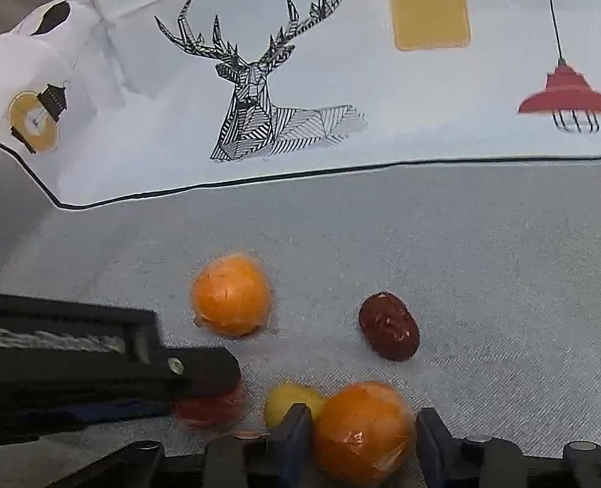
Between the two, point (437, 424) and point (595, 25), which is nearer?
point (437, 424)

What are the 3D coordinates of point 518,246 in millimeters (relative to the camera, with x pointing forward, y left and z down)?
(217, -109, -1)

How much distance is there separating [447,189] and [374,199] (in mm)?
44

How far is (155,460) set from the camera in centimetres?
8.4

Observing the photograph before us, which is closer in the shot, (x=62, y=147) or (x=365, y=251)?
(x=365, y=251)

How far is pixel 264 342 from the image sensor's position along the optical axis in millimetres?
225

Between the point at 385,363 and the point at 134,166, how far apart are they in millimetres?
304

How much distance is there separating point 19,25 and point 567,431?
67.1 centimetres

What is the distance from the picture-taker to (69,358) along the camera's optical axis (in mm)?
95

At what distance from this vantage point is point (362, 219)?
268mm

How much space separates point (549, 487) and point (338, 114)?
1.045 feet

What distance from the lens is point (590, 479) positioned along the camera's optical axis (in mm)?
64

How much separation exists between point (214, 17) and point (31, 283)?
283 millimetres

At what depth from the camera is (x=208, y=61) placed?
1.381ft

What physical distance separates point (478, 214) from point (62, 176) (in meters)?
0.36

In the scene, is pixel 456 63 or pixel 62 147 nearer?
pixel 456 63

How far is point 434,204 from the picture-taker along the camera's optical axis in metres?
0.26

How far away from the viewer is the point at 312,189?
30.4 centimetres

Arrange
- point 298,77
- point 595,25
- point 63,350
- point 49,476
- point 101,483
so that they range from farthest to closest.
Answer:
point 298,77
point 595,25
point 49,476
point 63,350
point 101,483

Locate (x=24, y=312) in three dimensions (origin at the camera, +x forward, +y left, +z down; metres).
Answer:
(0.087, 0.060, 0.012)

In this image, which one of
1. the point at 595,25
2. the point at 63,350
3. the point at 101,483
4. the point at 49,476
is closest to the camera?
the point at 101,483

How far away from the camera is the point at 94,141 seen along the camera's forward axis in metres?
0.43

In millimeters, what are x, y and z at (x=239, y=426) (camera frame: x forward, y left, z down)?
(192, 28, 78)
